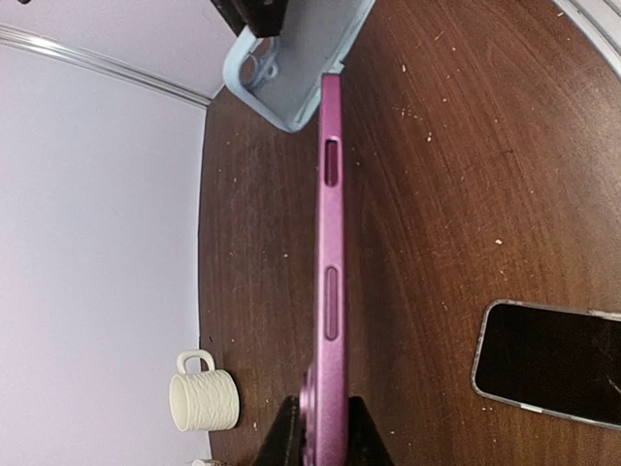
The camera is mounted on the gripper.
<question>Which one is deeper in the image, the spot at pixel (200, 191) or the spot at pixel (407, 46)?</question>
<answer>the spot at pixel (200, 191)</answer>
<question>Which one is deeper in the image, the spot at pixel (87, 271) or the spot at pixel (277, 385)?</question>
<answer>the spot at pixel (87, 271)</answer>
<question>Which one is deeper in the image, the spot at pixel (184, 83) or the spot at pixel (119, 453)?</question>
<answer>the spot at pixel (184, 83)</answer>
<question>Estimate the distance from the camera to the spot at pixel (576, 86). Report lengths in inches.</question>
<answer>7.4 inches</answer>
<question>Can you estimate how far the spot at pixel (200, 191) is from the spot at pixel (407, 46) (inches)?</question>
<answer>21.2 inches</answer>
